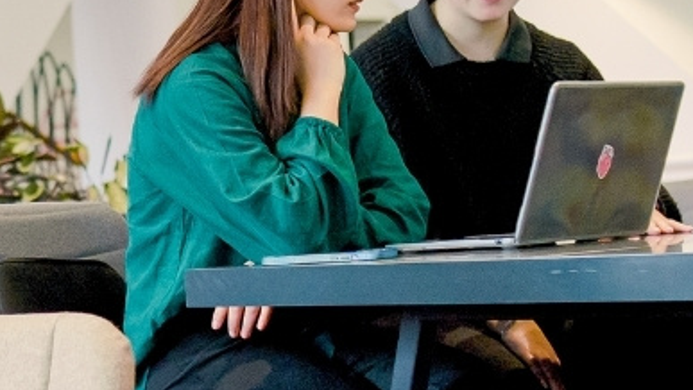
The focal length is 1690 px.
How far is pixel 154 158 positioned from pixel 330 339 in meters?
0.33

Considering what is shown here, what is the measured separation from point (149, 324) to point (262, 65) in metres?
0.38

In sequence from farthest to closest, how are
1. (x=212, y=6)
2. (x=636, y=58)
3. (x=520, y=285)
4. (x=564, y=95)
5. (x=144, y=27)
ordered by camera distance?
(x=144, y=27) → (x=636, y=58) → (x=212, y=6) → (x=564, y=95) → (x=520, y=285)

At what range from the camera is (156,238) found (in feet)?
7.45

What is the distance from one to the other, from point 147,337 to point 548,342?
21.4 inches

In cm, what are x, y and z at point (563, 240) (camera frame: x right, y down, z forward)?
(26, 5, 205)

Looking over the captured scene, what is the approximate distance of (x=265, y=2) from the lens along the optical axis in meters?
2.28

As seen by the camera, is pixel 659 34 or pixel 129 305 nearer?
pixel 129 305

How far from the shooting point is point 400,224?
2407 mm

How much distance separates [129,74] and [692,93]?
9.19 feet

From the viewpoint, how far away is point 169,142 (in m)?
2.21

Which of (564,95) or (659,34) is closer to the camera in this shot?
(564,95)

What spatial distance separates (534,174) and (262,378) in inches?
17.6

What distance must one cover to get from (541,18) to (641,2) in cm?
39

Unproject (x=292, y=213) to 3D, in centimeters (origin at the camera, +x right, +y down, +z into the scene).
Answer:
(-7, 2, 209)

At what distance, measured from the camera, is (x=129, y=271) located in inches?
90.6

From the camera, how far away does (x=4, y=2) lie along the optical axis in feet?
24.0

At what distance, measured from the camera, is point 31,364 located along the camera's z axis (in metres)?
1.22

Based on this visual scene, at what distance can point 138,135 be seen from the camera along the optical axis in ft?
7.40

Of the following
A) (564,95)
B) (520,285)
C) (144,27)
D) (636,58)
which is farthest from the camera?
(144,27)

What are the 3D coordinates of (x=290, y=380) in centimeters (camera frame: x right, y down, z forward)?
(-7, 23, 211)

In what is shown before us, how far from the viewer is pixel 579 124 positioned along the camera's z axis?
6.55ft

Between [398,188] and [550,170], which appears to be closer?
[550,170]
